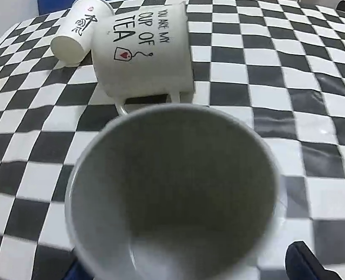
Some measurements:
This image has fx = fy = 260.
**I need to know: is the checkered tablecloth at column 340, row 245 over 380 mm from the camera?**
no

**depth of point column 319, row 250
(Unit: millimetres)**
163 mm from the camera.

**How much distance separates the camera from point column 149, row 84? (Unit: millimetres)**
234 mm.

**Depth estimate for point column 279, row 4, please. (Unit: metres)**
Depth: 0.439 m.

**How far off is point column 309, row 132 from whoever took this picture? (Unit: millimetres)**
Looks like 234 mm.

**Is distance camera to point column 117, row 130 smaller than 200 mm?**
yes

